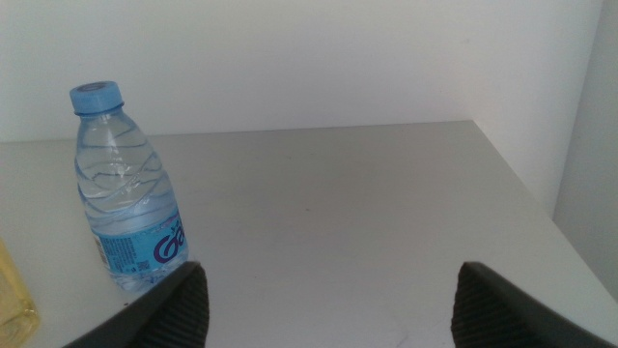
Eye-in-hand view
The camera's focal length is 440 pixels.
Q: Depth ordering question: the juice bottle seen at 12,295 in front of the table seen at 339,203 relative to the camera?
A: Yes.
